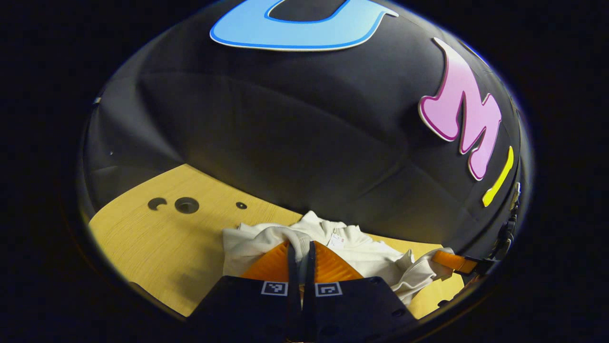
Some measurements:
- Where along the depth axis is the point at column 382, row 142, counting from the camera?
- 0.214 m.
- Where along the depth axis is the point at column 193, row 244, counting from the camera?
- 0.185 m.
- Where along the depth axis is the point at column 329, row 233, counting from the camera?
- 0.336 m.
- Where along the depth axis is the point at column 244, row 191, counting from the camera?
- 0.351 m.
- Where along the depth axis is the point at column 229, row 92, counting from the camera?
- 0.190 m.
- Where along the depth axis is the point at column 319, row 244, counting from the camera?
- 0.125 m.
